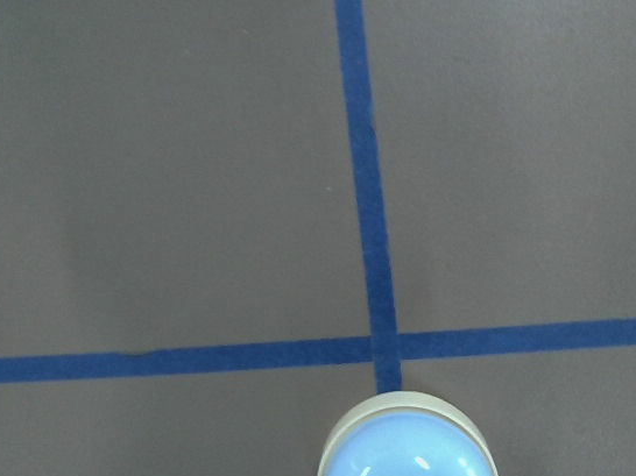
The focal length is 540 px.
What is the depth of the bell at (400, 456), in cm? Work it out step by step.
Physical size ≈ 5.7 cm
Edges: (322, 456), (492, 456)
Apparent size = 492 − 322 = 170 px
Depth = focal length × physical size ÷ apparent size = 540 × 5.7 ÷ 170 = 18.1 cm
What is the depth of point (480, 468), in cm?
17.2
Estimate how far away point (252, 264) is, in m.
0.201
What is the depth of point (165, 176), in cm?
20.2
